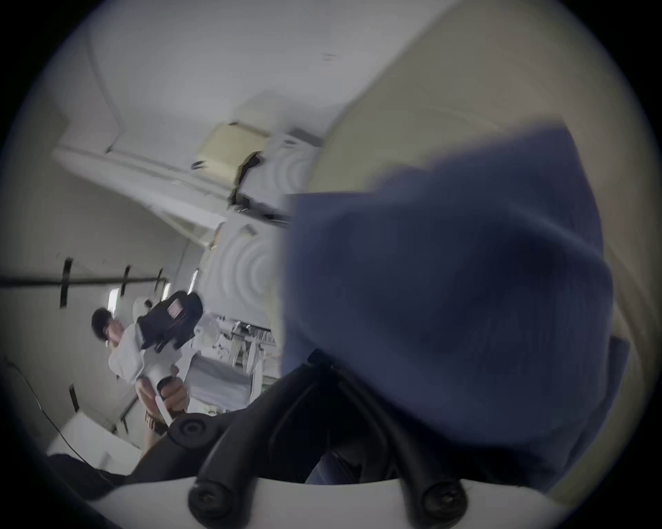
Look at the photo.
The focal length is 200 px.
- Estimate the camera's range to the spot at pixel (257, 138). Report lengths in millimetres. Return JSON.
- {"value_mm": 1229}
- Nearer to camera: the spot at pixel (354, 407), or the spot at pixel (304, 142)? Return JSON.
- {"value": "spot at pixel (354, 407)"}
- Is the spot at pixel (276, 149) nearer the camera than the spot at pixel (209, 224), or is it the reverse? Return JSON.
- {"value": "spot at pixel (276, 149)"}
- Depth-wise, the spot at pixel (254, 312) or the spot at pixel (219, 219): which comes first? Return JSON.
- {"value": "spot at pixel (254, 312)"}
